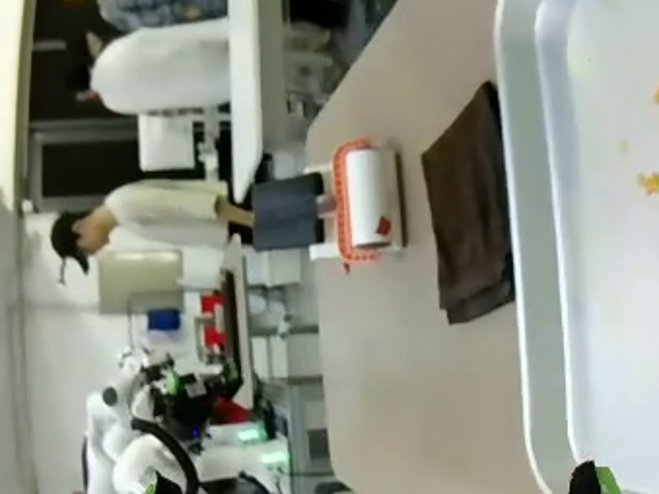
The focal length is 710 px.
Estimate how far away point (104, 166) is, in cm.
629.7
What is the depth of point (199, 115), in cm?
517.2
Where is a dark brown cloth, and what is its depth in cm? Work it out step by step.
Pixel: (463, 162)
Edges: (458, 116), (478, 315)
Apparent span = √((478 - 458)² + (315 - 116)²) = 200 px
Actual span ≈ 17.3 cm
Distance from the camera = focal length × actual span / apparent span = 710 × 17.3 / 200 = 61.4 cm
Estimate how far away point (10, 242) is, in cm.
570.9
